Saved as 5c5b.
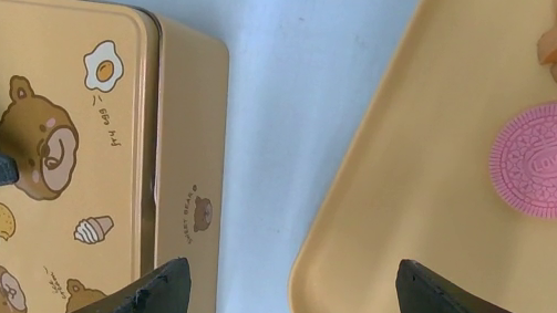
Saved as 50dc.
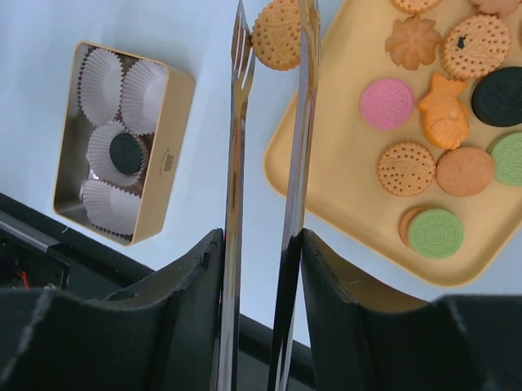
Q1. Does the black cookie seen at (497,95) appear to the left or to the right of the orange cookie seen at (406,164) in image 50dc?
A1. right

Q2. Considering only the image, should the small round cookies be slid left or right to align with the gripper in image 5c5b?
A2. left

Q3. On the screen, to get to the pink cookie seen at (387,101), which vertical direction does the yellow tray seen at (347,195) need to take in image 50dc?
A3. up

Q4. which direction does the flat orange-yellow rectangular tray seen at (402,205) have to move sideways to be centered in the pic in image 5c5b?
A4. left

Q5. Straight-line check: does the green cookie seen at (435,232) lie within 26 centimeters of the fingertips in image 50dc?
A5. Yes

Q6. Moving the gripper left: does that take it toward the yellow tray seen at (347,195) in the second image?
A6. No

